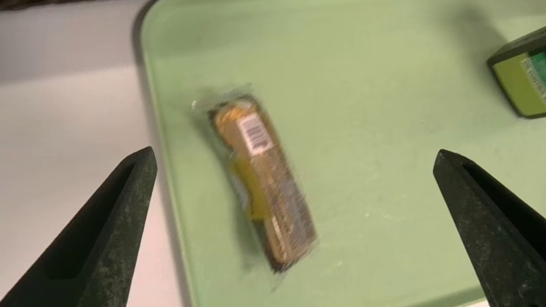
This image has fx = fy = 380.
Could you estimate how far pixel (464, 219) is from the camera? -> 112 millimeters
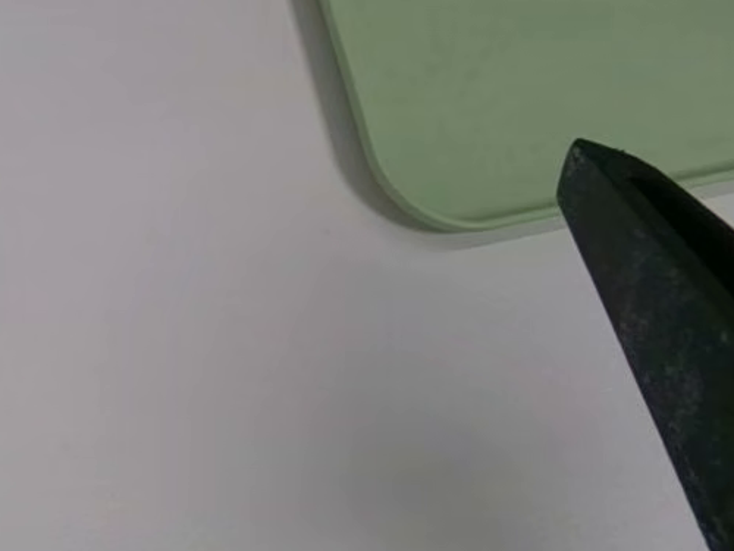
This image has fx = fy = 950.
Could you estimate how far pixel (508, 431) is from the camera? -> 329 millimeters
